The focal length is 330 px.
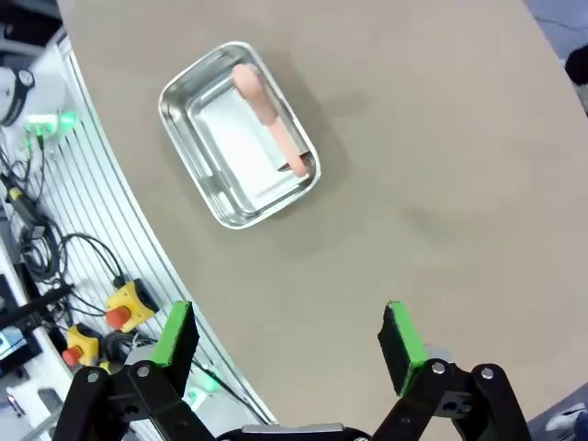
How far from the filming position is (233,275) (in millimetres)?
416

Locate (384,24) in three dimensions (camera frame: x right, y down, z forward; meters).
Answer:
(0.105, -0.239, 0.334)

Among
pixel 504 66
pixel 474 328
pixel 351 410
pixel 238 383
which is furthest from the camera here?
pixel 238 383

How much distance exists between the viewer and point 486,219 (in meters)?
0.35

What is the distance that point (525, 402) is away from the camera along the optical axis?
0.38 metres

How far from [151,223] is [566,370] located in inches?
26.16

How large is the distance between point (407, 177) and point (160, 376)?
0.34 metres

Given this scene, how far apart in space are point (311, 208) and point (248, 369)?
9.64 inches

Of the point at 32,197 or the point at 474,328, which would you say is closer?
the point at 474,328

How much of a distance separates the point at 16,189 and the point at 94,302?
1.191 ft

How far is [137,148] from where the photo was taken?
41.2cm

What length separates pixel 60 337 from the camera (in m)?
0.71

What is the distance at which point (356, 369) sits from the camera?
1.352 ft

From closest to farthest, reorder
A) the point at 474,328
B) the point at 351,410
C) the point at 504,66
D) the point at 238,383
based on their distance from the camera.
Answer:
the point at 504,66 < the point at 474,328 < the point at 351,410 < the point at 238,383

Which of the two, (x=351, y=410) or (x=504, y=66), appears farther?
(x=351, y=410)

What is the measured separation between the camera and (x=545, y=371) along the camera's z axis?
1.202ft

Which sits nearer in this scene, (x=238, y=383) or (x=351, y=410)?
(x=351, y=410)

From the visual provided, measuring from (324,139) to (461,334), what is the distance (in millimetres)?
302

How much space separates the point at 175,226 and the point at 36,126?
468 millimetres

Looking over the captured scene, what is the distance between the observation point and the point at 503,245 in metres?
0.35

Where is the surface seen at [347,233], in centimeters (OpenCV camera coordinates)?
(6.1, 0.9, 38.4)

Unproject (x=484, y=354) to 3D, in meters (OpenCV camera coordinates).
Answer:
(0.257, 0.173, 0.379)

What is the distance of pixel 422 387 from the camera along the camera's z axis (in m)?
0.09
